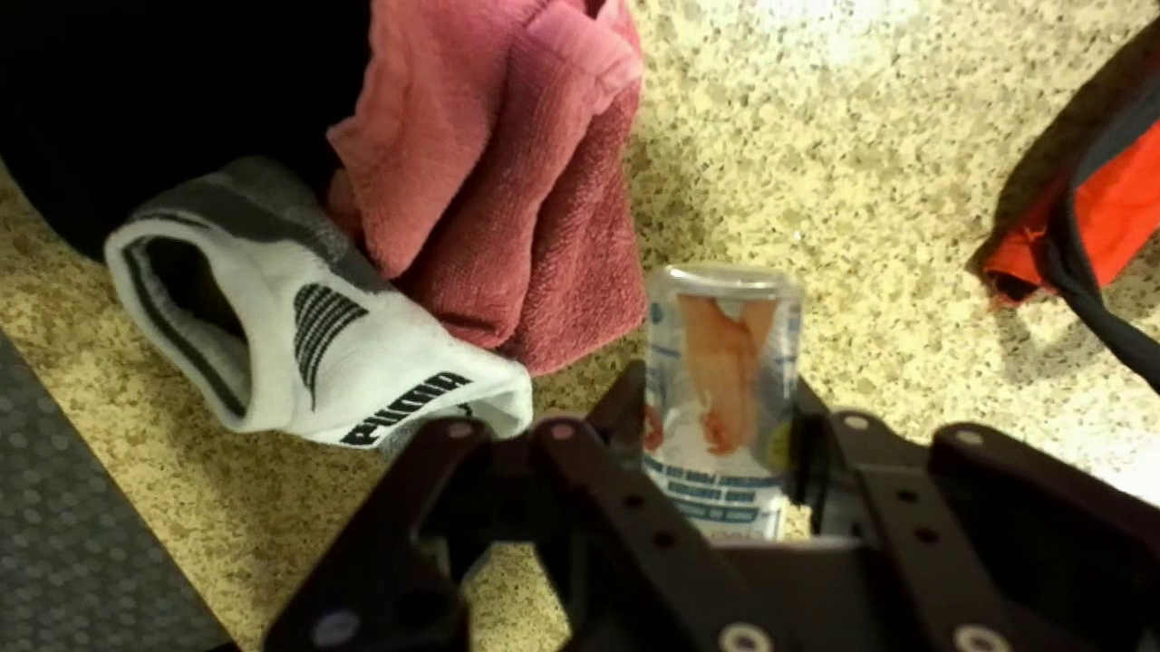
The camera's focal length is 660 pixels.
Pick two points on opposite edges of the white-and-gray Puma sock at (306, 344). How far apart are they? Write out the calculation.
Physical span ≈ 6.1 cm
Opposite edges: (234, 431), (372, 267)
Apparent span = √((372 − 234)² + (431 − 267)²) = 214 px
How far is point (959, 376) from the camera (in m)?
0.286
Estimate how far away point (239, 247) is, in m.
0.184
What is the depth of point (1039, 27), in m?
0.238
